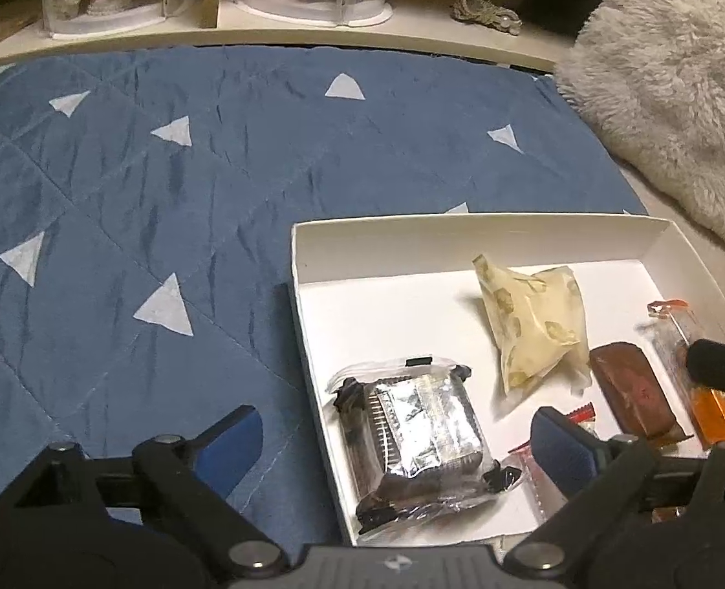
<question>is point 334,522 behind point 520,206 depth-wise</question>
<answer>Nope.</answer>
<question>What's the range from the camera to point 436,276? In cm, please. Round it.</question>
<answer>About 32 centimetres.</answer>
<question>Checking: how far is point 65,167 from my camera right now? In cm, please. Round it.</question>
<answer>About 29 centimetres.</answer>
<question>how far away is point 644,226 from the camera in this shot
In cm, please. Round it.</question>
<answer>About 35 centimetres.</answer>
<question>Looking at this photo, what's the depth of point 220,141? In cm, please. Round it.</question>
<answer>About 35 centimetres.</answer>
